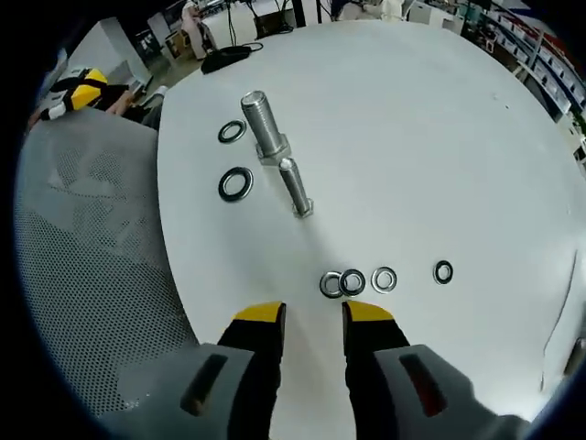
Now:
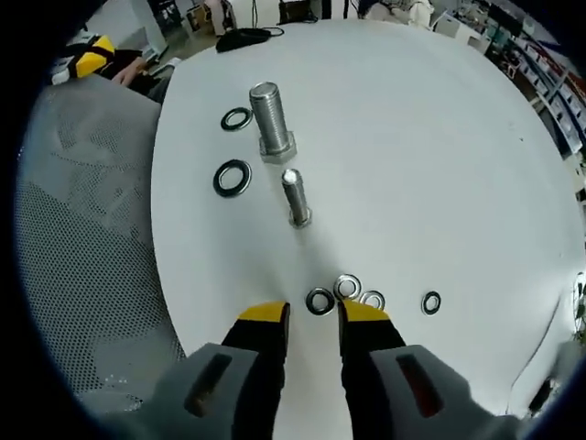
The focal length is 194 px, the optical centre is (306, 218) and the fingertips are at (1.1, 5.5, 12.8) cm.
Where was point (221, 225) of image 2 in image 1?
[229, 229]
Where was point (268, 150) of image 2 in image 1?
[265, 153]
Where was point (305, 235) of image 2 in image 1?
[309, 224]
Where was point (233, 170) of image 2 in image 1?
[236, 177]
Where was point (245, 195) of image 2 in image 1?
[249, 198]
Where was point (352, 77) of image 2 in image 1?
[333, 77]
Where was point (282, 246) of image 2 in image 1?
[288, 238]
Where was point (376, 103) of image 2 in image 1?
[360, 97]
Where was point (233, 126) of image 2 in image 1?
[230, 138]
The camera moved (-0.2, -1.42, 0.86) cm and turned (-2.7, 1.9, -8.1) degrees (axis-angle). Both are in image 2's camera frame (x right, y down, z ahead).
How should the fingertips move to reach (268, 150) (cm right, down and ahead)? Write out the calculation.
In image 1: (265, 153)
Lens distortion: small
Corrected for the turn = (265, 153) rotated by (2.7, -1.9, 8.1) degrees = (268, 136)
Shift in y = 136 − 150 = -14 px
Pixels from centre = 136 − 218 = -82 px
Depth = (focal length × move down − pixels from centre × move ahead) / shift = (194 × (-1.42) − (-82) × 0.86) / (-14) = (-275.48 − (-70.52)) / (-14) = -204.96 / (-14) = 14.6 cm
Right of the camera ≈ -3.0 cm
Down from the camera ≈ -5.4 cm
From the fingertips = (right, down, depth) − fingertips = (-3.0, -5.4, 14.6) − (1.1, 5.5, 12.8) = (-4.1, -10.9, 1.8) cm
Between the fingers? no
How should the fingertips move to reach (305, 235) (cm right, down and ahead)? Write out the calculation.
In image 1: (309, 224)
Lens distortion: small
Corrected for the turn = (309, 224) rotated by (2.7, -1.9, 8.1) degrees = (302, 215)
Shift in y = 215 − 235 = -20 px
Pixels from centre = 215 − 218 = -3 px
Depth = (focal length × move down − pixels from centre × move ahead) / shift = (194 × (-1.42) − (-3) × 0.86) / (-20) = (-275.48 − (-2.58)) / (-20) = -272.9 / (-20) = 13.6 cm
Right of the camera = (x − centre x) × depth / focal length = (305 − 306) × 13.6 / 194 = -0.1 cm
Down from the camera = (y − centre y) × depth / focal length = (235 − 218) × 13.6 / 194 = 1.2 cm
From the fingertips = (right, down, depth) − fingertips = (-0.1, 1.2, 13.6) − (1.1, 5.5, 12.8) = (-1.2, -4.3, 0.8) cm
Between the fingers? no
